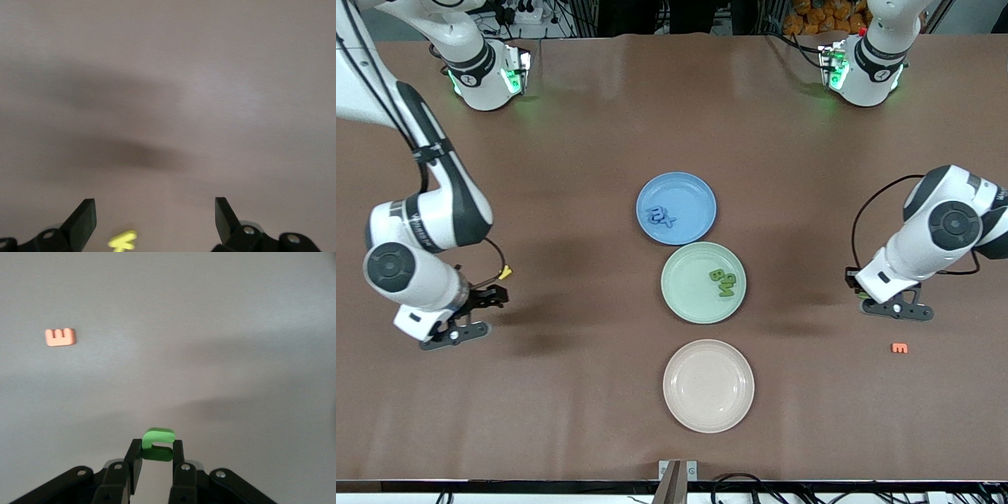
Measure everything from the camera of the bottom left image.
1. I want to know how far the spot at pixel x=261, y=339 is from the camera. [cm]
The camera is 24.7 cm from the spot at pixel x=261, y=339.
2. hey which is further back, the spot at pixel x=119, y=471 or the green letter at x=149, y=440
The more distant is the green letter at x=149, y=440.
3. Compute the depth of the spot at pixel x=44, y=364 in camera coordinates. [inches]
The camera is 10.3 in from the spot at pixel x=44, y=364.
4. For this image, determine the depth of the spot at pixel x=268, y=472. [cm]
Approximately 27.2 cm.
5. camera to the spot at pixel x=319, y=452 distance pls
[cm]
I'd estimate 26.5 cm.
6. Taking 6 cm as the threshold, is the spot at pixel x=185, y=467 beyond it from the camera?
Yes.
